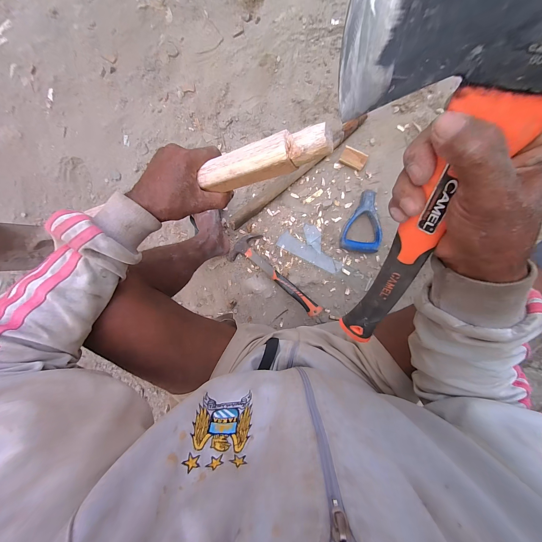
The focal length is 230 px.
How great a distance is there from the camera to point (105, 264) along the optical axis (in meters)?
0.261

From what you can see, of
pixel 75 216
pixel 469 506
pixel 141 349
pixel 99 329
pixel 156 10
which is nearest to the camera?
pixel 469 506

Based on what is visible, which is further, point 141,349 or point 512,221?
point 141,349

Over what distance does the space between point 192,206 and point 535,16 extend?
297 millimetres

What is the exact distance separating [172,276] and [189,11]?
853mm

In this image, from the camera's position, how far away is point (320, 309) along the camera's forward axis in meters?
0.667

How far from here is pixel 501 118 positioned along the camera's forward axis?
0.436 feet

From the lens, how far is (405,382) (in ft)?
1.258

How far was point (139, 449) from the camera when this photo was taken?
0.603 feet

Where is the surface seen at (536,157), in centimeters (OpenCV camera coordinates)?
(16.0, -6.8, 13.9)

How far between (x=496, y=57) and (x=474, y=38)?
1.6cm

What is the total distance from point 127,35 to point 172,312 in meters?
0.923

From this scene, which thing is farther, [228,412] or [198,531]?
[228,412]

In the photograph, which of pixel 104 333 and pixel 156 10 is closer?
pixel 104 333

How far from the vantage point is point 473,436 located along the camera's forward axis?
0.224 m

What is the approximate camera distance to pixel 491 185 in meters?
0.136

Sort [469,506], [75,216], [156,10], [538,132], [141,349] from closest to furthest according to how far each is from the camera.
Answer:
[538,132] < [469,506] < [75,216] < [141,349] < [156,10]

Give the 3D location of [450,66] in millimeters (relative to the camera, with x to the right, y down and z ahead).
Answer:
(104, -119, 134)

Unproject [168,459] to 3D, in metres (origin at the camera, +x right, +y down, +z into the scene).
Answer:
(-0.083, 0.153, 0.187)

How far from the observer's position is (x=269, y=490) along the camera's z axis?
0.517 feet

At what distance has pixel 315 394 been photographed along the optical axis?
249mm

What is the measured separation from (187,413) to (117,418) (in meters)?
0.066

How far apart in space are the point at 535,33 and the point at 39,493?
38.3 centimetres
